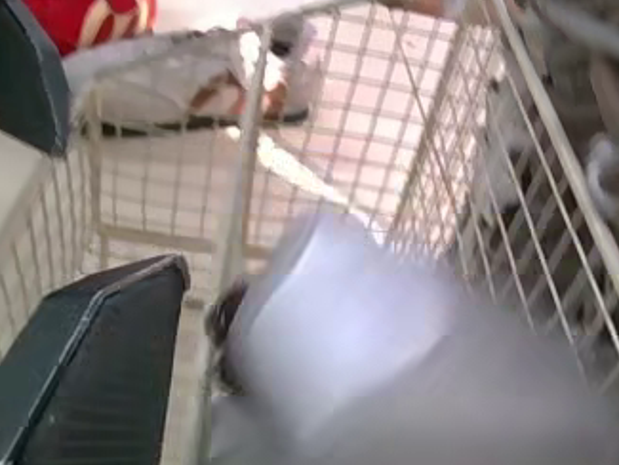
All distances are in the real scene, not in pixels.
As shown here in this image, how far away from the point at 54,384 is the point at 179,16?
1.856ft

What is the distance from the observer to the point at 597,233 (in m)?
0.133

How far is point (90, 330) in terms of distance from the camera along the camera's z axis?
74 mm

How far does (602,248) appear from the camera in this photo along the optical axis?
129mm

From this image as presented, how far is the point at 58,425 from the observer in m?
0.066

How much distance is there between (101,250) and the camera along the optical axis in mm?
335

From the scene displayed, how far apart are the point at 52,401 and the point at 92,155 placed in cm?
25.5

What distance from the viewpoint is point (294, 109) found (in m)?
0.496

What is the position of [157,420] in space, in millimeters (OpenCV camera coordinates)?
(-18, 22, 89)

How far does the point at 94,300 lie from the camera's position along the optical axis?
7.8 cm

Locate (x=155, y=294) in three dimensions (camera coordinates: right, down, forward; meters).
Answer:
(-0.019, 0.008, 0.093)

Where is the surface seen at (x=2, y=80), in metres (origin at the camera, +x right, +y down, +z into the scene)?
(-0.082, -0.040, 0.208)

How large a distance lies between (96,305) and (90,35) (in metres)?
0.457

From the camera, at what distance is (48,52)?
202mm

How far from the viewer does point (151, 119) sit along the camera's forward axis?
1.481 feet

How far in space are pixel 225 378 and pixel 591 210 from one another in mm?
75
